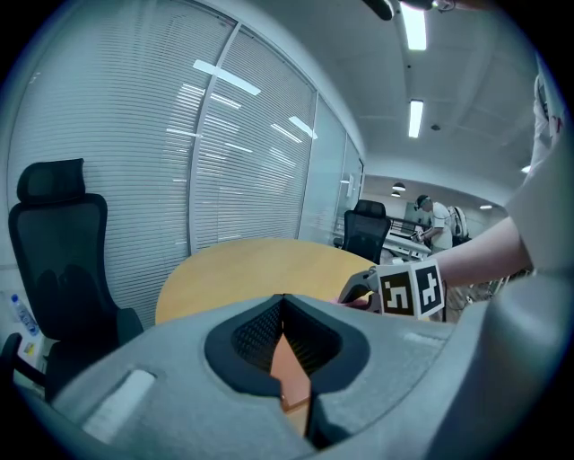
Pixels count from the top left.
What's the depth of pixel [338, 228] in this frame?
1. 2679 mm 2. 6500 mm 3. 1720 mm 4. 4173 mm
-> 1
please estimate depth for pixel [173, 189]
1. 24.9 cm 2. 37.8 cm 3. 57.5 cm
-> 3
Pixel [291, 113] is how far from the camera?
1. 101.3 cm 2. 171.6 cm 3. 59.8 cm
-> 1
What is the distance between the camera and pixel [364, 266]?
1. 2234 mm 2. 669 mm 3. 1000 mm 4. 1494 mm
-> 2
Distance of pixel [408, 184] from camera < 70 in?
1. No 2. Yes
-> 1
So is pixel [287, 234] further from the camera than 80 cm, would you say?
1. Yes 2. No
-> 1
